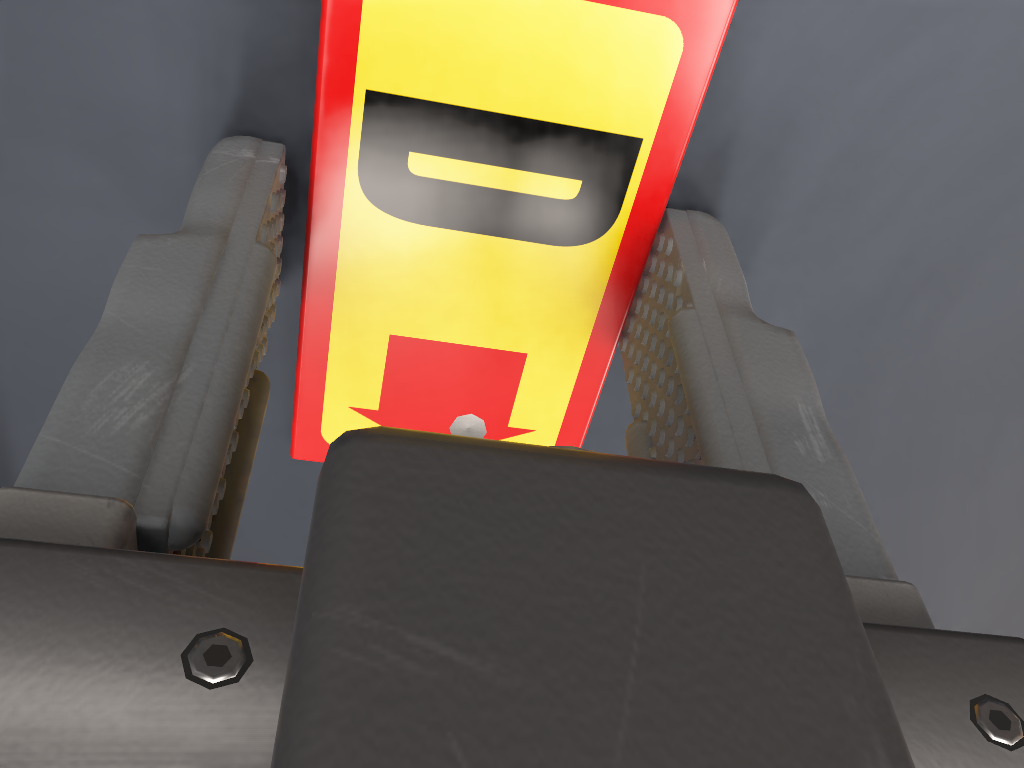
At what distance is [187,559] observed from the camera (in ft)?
0.237

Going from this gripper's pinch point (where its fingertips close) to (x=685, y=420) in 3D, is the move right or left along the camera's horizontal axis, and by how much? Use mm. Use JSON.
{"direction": "right", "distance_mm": 31}

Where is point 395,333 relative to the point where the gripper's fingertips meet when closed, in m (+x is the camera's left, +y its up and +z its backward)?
(0.012, -0.014, -0.006)

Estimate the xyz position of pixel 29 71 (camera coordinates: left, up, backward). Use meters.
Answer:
(0.069, 0.044, -0.135)

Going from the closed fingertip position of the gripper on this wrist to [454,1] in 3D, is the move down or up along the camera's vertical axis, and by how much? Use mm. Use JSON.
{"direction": "up", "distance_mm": 29}

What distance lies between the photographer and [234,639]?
6.8 cm

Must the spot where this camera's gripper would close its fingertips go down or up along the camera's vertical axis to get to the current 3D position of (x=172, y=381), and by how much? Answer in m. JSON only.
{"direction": "down", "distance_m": 0.022}

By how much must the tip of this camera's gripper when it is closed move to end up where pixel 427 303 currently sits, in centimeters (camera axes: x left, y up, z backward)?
(0.7, -0.9, -0.2)

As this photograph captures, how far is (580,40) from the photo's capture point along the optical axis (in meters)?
0.130

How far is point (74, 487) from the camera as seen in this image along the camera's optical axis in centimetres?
8.7

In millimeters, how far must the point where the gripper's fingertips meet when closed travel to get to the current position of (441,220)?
9

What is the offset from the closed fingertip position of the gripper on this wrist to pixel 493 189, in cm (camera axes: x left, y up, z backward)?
(-0.5, 0.7, 1.1)

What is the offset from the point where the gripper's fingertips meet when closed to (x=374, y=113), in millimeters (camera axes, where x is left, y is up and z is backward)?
(12, 17, 20)

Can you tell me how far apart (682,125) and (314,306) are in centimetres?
6.6

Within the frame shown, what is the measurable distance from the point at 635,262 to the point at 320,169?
0.052m

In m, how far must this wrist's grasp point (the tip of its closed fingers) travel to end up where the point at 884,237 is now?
0.069

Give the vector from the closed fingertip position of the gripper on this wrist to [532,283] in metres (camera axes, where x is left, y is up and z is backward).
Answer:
(-0.011, -0.006, 0.000)

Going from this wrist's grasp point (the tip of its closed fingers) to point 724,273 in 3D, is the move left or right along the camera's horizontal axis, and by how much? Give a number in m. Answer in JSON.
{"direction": "right", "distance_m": 0.039}

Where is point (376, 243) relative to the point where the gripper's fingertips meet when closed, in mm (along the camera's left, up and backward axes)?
(14, 0, 6)

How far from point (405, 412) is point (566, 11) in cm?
7.8
